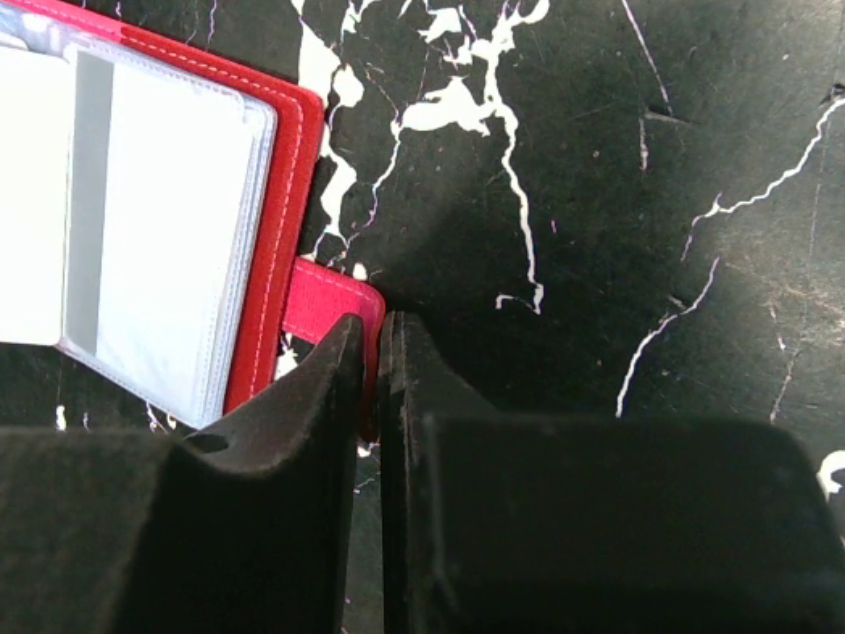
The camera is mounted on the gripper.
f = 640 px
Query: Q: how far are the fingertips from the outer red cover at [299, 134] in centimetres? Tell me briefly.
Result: Approximately 4.7cm.
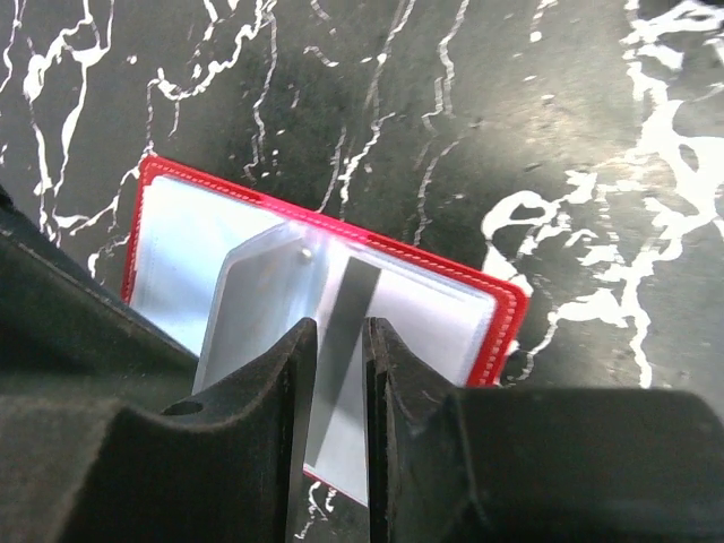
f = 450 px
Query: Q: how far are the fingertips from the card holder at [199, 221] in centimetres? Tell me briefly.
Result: Approximately 6.9cm.
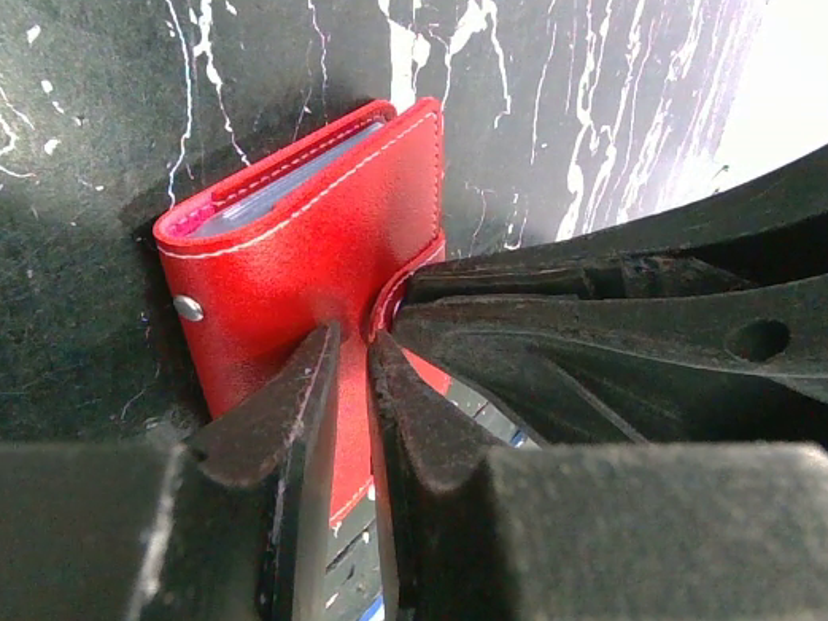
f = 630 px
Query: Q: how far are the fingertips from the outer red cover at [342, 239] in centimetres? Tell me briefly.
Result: Approximately 2.8cm.
